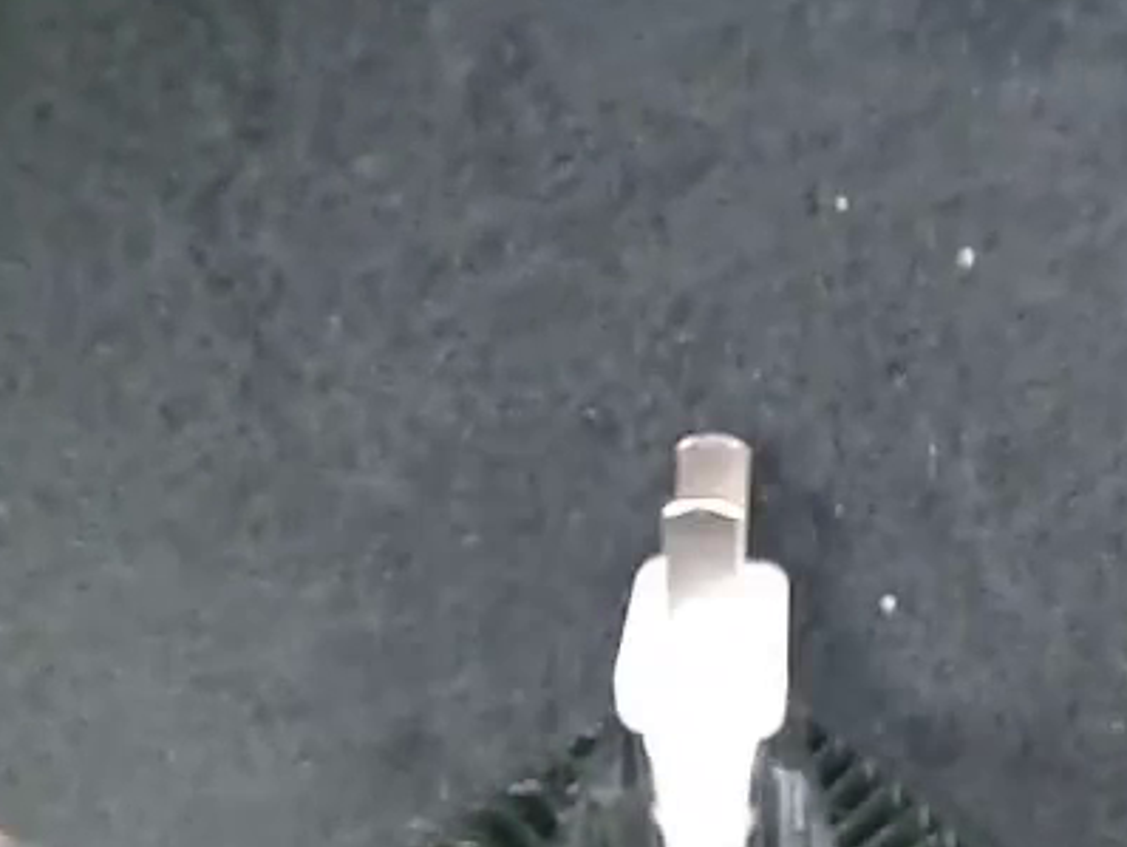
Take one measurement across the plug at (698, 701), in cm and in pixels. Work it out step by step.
Actual span ≈ 1.6 cm
Edges: (615, 701), (785, 701)
Span in the image = 785 − 615 = 170 px
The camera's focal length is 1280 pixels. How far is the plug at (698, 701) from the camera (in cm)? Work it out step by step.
Depth = focal length × actual span ÷ span in the image = 1280 × 1.6 ÷ 170 = 12.0 cm
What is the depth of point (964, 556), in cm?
12.6
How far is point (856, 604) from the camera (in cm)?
12.9
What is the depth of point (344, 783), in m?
0.142
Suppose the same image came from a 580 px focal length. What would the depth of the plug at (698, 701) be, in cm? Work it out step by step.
Depth = focal length × actual span ÷ span in the image = 580 × 1.6 ÷ 170 = 5.5 cm
